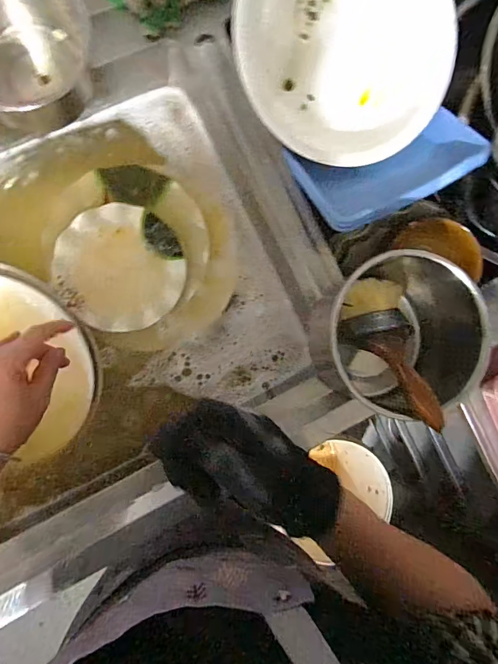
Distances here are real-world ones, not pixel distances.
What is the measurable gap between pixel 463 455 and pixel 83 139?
1005 millimetres

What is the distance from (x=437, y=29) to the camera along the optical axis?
0.50 m

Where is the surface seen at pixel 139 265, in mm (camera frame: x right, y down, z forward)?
(-143, -86, 563)

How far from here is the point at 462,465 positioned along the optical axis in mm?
1020

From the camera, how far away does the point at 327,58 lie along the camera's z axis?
53.4 cm

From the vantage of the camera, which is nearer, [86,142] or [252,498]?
[252,498]

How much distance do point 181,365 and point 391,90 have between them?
436 mm

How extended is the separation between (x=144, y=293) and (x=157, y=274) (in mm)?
30

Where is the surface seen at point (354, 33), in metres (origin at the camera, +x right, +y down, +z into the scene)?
(0.129, -0.366, 0.528)

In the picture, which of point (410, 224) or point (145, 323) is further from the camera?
point (145, 323)

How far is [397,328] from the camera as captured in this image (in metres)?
0.45

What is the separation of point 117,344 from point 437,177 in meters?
0.43

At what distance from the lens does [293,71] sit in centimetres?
52.4

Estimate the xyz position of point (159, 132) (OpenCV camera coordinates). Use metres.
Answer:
(-0.117, -0.260, 0.563)

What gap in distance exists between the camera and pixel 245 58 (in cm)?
45.0

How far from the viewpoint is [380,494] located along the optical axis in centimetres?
118.3

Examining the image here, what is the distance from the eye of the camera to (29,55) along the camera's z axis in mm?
450

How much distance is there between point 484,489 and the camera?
0.97m

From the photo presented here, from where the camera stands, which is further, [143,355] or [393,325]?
[143,355]

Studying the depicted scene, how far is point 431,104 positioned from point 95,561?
0.64 metres

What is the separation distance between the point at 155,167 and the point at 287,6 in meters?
0.24
